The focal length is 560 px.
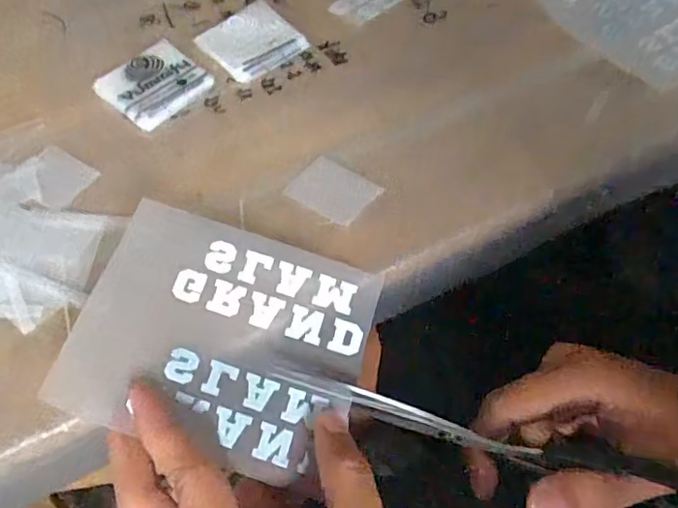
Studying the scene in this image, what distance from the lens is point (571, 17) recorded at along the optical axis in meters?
0.38

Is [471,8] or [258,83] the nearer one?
[258,83]

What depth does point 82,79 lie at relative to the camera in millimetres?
355

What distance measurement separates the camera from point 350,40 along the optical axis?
37.6 centimetres

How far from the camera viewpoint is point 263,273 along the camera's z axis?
0.858ft

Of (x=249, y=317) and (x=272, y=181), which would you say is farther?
(x=272, y=181)

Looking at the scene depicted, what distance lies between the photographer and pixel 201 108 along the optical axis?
1.119 feet

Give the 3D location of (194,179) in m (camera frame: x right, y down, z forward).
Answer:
(-0.082, -0.042, 0.311)

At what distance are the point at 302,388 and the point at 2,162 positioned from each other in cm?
22.3

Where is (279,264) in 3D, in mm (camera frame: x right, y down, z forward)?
(-29, 5, 263)

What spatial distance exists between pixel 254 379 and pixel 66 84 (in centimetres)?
24.2

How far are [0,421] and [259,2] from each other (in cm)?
30.3

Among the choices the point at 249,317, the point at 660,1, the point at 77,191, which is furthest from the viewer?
the point at 660,1

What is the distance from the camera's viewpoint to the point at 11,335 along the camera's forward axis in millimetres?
252

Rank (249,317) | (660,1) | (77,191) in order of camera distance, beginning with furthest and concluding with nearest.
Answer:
(660,1)
(77,191)
(249,317)

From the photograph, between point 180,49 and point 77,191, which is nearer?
point 77,191

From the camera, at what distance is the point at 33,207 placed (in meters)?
0.29

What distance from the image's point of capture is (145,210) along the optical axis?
26.4 cm

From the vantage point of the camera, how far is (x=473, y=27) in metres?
0.38

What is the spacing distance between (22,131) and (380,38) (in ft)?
0.77

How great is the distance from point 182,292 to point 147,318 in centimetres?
1.9

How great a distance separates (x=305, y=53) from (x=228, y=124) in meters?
0.08

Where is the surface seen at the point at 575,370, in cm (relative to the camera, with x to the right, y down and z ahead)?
(11.2, 5.5, 26.9)
